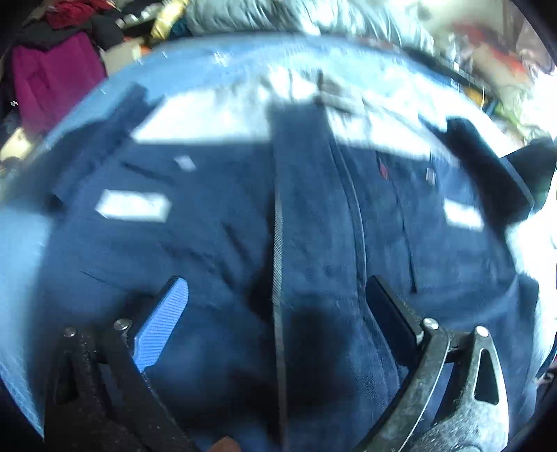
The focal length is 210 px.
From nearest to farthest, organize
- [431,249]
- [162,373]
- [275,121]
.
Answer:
[162,373], [431,249], [275,121]

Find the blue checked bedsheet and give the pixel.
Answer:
[216,66]

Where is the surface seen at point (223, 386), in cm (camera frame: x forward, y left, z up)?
(9.0, 2.9, -8.5)

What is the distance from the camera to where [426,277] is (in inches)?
4.83

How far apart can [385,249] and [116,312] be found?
0.601ft

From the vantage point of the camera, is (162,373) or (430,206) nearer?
(162,373)

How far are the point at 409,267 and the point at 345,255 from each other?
51mm

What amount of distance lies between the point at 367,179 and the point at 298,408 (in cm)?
17.1

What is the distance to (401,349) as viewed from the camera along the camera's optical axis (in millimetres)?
67

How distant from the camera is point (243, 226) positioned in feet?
0.447

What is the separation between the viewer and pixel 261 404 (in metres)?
0.086

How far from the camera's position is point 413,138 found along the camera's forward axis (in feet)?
0.666

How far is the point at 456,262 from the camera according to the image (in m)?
0.129

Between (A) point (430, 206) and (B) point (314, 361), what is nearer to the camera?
(B) point (314, 361)

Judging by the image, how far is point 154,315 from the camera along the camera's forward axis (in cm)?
7.6

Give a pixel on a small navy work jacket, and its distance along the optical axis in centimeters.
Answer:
(313,222), 14.0 centimeters

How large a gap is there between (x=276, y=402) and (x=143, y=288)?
0.102 metres

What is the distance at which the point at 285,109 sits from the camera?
8.44 inches

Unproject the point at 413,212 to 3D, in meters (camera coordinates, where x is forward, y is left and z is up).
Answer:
(0.151, -0.113, 0.014)
